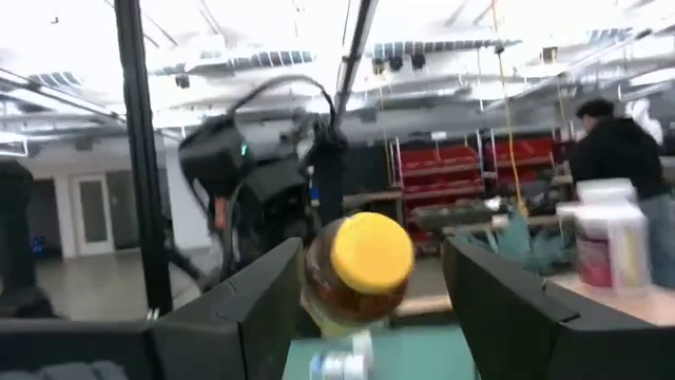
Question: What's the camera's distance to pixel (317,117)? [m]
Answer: 0.59

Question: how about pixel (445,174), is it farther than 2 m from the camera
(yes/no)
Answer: yes

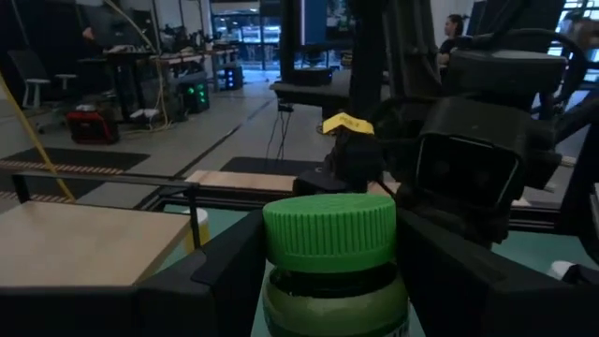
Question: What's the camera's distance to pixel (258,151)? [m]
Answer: 3.17

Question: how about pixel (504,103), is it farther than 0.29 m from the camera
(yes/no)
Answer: no

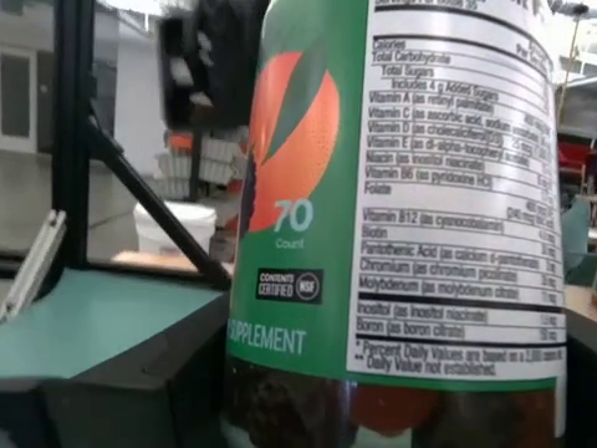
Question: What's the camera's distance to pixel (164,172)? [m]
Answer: 2.61

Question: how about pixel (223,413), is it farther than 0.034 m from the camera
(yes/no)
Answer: yes

